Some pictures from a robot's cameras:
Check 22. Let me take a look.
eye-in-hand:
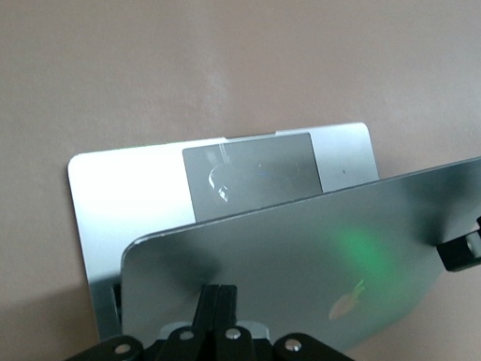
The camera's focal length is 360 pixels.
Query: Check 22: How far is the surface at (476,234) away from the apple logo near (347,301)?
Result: 11.3 centimetres.
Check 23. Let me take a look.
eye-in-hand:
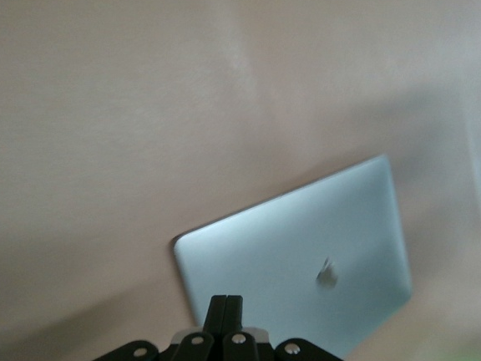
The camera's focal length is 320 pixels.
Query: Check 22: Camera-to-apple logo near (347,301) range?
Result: 26.9 centimetres.
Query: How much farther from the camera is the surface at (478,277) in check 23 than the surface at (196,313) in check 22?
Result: 43.5 centimetres.
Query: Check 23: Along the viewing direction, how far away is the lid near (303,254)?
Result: 35.3 centimetres.
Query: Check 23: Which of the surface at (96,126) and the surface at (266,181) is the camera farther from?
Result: The surface at (266,181).
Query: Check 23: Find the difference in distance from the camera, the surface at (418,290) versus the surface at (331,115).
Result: 8.6 centimetres.
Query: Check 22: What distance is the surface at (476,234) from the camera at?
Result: 27.6 centimetres.
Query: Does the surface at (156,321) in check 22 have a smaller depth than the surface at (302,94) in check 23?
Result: Yes.
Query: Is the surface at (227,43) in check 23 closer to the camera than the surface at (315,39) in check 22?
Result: Yes.
